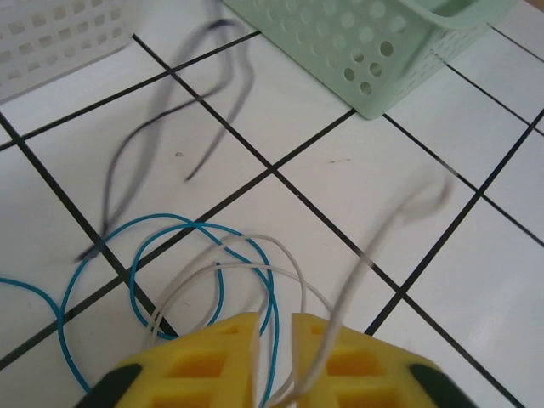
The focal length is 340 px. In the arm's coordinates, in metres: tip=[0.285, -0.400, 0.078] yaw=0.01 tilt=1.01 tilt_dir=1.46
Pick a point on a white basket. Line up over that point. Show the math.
White basket: at (49, 37)
Where the gripper would land: (244, 357)
Gap right in the image: about -0.113 m
Gap up in the image: about 0.142 m
Image right, in the arm's axes = (cos(yaw), sin(yaw)) = (cos(0.01), sin(0.01)) = (1.000, 0.010)
Image up, in the arm's axes = (-sin(yaw), cos(yaw)) = (-0.010, 1.000)
Move = gap right * image right + gap up * image up = -0.113 * (1.000, 0.010) + 0.142 * (-0.010, 1.000) = (-0.114, 0.141) m
New position = tip + move = (0.285, -0.400) + (-0.114, 0.141) = (0.171, -0.259) m
Distance to move = sqrt((-0.114)^2 + 0.141^2) = 0.181 m
Lined up before moving (within 0.02 m)? 0.181 >= 0.02, so no
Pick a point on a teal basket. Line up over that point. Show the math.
Teal basket: at (372, 50)
Where the gripper would land: (244, 357)
Gap right in the image: about 0.062 m
Gap up in the image: about 0.161 m
Image right, in the arm's axes = (cos(yaw), sin(yaw)) = (cos(0.01), sin(0.01)) = (1.000, 0.010)
Image up, in the arm's axes = (-sin(yaw), cos(yaw)) = (-0.010, 1.000)
Move = gap right * image right + gap up * image up = 0.062 * (1.000, 0.010) + 0.161 * (-0.010, 1.000) = (0.060, 0.162) m
New position = tip + move = (0.285, -0.400) + (0.060, 0.162) = (0.345, -0.238) m
Distance to move = sqrt(0.060^2 + 0.162^2) = 0.173 m
Lined up before moving (within 0.02 m)? 0.173 >= 0.02, so no
